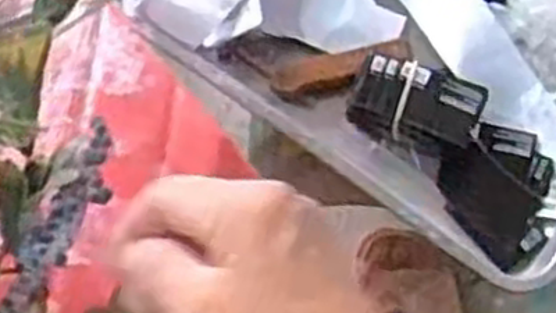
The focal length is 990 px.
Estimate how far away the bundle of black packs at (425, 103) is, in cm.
82.2
